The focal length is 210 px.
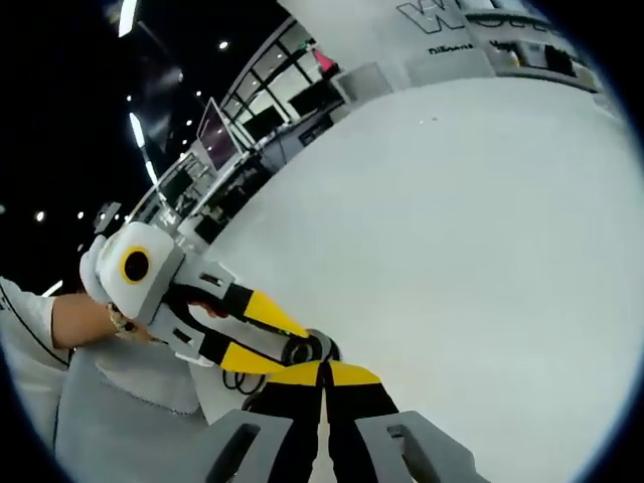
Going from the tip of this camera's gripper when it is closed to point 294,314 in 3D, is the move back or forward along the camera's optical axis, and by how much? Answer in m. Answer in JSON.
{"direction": "forward", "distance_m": 0.067}

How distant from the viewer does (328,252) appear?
226mm

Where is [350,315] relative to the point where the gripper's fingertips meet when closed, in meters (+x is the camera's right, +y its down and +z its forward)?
(0.016, -0.016, 0.034)

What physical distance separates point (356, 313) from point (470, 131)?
0.322 meters

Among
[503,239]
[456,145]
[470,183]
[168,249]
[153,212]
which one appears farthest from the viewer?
[153,212]

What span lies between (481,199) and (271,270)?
25.3cm

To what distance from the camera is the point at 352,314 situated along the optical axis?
0.159 m

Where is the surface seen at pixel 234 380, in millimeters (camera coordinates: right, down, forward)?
(-88, 123, 170)

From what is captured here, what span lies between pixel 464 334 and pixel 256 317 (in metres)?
0.136

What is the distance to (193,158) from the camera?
13.411 ft

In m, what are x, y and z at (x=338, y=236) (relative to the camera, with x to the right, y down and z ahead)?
(0.016, -0.021, 0.234)

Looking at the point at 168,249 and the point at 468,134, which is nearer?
the point at 168,249

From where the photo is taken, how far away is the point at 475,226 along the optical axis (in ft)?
0.465

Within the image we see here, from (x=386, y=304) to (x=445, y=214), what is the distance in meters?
0.099

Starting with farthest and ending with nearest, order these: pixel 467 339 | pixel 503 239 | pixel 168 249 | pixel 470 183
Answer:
1. pixel 470 183
2. pixel 168 249
3. pixel 503 239
4. pixel 467 339

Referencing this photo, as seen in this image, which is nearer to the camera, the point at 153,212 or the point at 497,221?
the point at 497,221

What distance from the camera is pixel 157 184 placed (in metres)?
3.761

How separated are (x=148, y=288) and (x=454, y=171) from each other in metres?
0.318

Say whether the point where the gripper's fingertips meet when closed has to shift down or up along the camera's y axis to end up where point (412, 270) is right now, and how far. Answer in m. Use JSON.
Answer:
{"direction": "up", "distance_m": 0.051}

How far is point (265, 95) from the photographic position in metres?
3.090

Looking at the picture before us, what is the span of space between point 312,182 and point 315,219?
0.466ft

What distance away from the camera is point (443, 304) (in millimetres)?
123

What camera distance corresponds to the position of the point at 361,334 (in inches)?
5.64

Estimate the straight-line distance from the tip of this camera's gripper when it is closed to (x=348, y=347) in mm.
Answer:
21

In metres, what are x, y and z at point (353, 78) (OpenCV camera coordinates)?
(0.232, -1.413, 1.246)

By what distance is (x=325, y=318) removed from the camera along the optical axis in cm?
17.0

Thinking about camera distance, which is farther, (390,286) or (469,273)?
(390,286)
